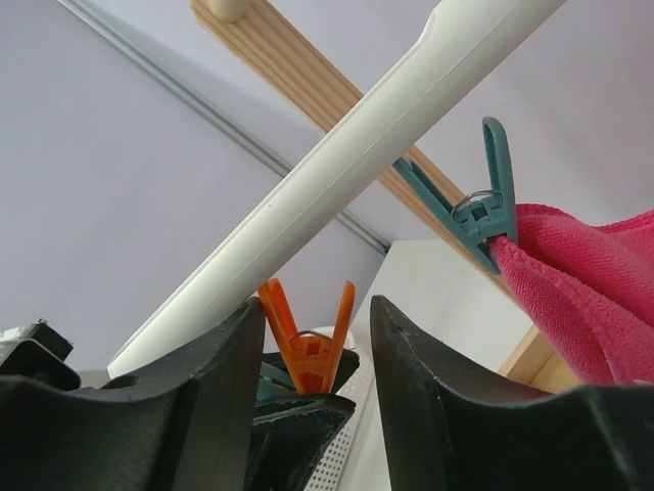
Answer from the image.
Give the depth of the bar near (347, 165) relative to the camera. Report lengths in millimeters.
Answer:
about 116 mm
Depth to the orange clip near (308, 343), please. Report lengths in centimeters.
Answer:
about 15.5 cm
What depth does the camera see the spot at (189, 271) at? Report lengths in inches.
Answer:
about 33.6 in
